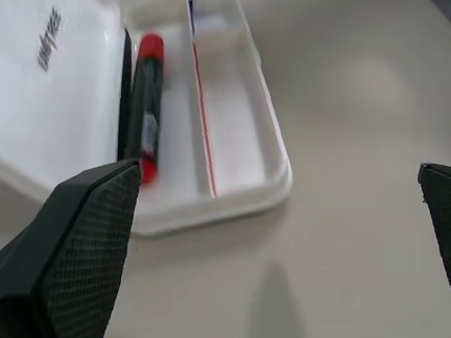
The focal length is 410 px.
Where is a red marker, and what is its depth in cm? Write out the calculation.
Position in the image: (147, 106)
Edges: (129, 107), (160, 109)
Apparent size = sqrt((160 - 129)^2 + (109 - 107)^2) = 31 px
Real size: about 1.6 cm
Depth = focal length * real size / apparent size = 410 * 1.6 / 31 = 21.2 cm
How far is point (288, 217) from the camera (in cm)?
19.3
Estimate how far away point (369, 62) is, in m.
0.258
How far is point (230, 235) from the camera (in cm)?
19.1
